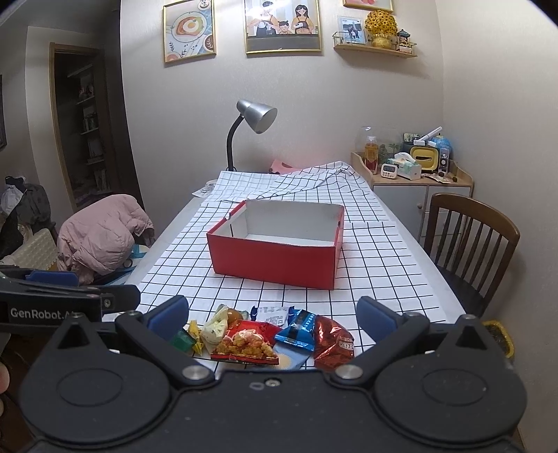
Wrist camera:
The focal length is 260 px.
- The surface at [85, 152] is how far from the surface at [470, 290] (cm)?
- 430.4 cm
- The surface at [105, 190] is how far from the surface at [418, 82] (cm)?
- 358.8 cm
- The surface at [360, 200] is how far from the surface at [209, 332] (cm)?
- 78.9 cm
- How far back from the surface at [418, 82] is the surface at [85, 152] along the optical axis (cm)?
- 172.9 cm
